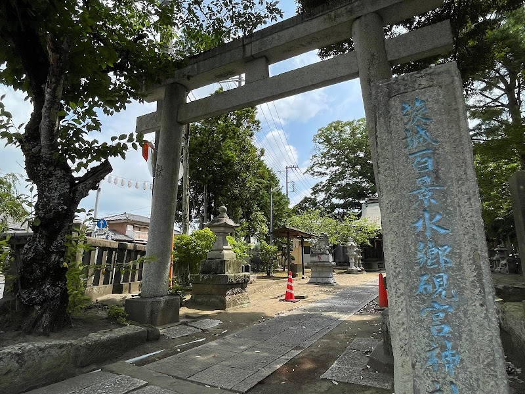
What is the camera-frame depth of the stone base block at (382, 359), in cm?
343.9
